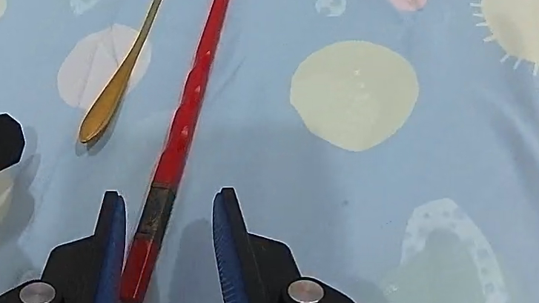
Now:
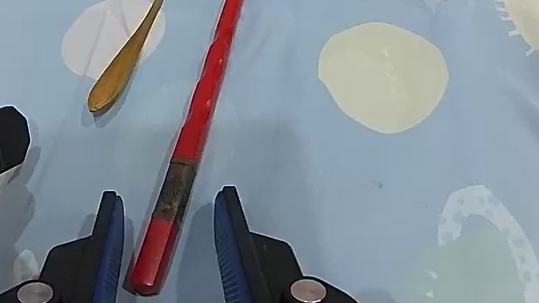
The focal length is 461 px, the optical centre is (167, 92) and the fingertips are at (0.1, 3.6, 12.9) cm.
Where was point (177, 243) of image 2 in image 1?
[159, 259]
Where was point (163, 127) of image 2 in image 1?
[146, 154]
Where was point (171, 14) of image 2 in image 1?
[156, 43]
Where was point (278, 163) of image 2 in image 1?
[252, 184]
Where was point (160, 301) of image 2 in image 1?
out of view
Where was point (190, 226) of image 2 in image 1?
[179, 238]
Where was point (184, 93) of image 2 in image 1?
[165, 121]
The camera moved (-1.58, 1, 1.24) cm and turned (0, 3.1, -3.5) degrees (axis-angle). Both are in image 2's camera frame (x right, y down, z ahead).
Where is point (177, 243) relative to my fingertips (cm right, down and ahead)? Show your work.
Same point in image 1: (159, 259)
Lens distortion: small
With the camera's turn undone = (159, 259) rotated by (0, -3.1, 3.5) degrees = (124, 258)
Shift in x = 124 - 177 = -53 px
Pixels from centre = 124 - 167 = -43 px
Depth = (focal length · move right - pixels from centre · move ahead) / shift = (461 · (-1.58) - (-43) · 1.24) / (-53) = (-728.38 - (-53.32)) / (-53) = -675.06 / (-53) = 12.7 cm
Right of the camera = (x - centre x) · depth / focal length = (177 - 167) · 12.7 / 461 = 0.3 cm
Down from the camera = (y - centre y) · depth / focal length = (243 - 92) · 12.7 / 461 = 4.2 cm
Offset = (right, down, depth) - fingertips = (0.3, 4.2, 12.7) - (0.1, 3.6, 12.9) = (0.2, 0.6, -0.2) cm
Between the fingers? yes
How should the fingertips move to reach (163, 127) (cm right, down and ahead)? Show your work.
Same point in image 1: (146, 154)
Lens distortion: small
With the camera's turn undone = (146, 154) rotated by (0, -3.1, 3.5) degrees = (117, 152)
Shift in x = 117 - 163 = -46 px
Pixels from centre = 117 - 167 = -50 px
Depth = (focal length · move right - pixels from centre · move ahead) / shift = (461 · (-1.58) - (-50) · 1.24) / (-46) = (-728.38 - (-62)) / (-46) = -666.38 / (-46) = 14.5 cm
Right of the camera = (x - centre x) · depth / focal length = (163 - 167) · 14.5 / 461 = -0.1 cm
Down from the camera = (y - centre y) · depth / focal length = (127 - 92) · 14.5 / 461 = 1.1 cm
Offset = (right, down, depth) - fingertips = (-0.1, 1.1, 14.5) - (0.1, 3.6, 12.9) = (-0.2, -2.5, 1.6) cm
Between the fingers? no
